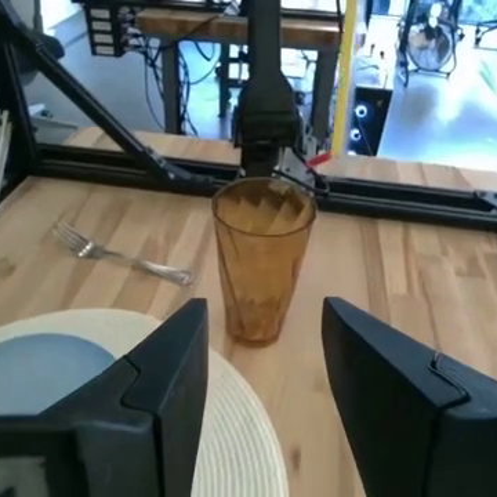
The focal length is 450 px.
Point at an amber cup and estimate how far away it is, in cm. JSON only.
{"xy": [264, 207], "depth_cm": 42.0}
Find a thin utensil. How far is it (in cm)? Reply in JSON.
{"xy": [86, 247], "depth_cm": 57.2}
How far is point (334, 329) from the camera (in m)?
0.096
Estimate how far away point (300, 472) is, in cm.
36.4
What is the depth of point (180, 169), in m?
0.672
